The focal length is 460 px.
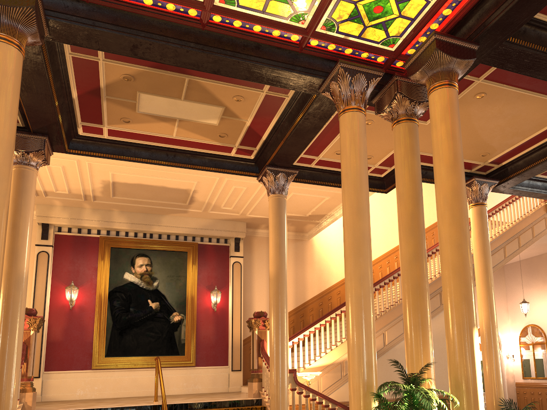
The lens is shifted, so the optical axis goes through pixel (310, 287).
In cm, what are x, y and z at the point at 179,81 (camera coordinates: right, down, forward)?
(-191, -296, 667)

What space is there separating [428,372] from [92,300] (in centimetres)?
939

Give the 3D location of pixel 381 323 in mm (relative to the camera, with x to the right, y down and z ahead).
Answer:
(1679, 841, 10815)

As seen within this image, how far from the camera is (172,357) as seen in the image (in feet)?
40.5

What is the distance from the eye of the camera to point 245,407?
9004 mm

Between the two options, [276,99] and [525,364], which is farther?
[525,364]

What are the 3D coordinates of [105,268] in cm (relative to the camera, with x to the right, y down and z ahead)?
(-533, -49, 1209)

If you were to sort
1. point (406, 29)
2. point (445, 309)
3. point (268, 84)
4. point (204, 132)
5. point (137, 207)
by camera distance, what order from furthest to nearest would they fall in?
point (137, 207), point (204, 132), point (268, 84), point (406, 29), point (445, 309)

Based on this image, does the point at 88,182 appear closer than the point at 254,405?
No

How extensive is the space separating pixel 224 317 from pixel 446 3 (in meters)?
9.60

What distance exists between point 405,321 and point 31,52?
5.63 m

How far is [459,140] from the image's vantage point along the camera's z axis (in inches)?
215

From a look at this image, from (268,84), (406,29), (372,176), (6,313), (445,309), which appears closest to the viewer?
(445,309)

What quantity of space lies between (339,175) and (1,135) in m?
6.64

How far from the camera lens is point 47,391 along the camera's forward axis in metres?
11.2

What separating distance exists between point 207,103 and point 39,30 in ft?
8.79

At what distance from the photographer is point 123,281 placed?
12243 millimetres

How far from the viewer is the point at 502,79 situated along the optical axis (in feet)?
22.6

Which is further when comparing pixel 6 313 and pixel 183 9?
pixel 6 313

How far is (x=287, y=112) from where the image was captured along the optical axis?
748cm

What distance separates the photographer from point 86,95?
6918mm

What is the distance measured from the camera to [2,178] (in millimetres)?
4397

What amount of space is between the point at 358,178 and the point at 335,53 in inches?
70.2
